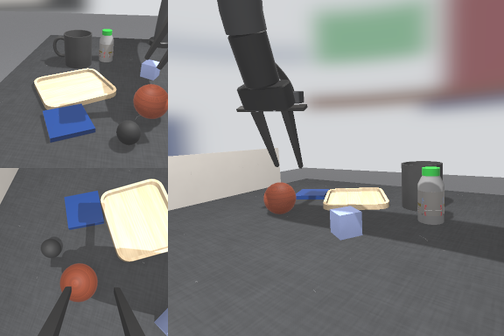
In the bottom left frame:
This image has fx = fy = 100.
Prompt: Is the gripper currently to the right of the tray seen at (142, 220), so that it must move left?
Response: nope

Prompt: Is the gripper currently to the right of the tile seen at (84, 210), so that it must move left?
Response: yep

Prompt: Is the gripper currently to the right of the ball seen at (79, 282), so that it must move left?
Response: yep

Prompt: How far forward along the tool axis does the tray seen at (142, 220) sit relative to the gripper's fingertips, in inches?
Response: 5.7 in

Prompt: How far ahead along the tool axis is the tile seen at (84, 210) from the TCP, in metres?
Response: 0.158 m

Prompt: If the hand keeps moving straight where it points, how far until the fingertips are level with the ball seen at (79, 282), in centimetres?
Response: 3.3 cm

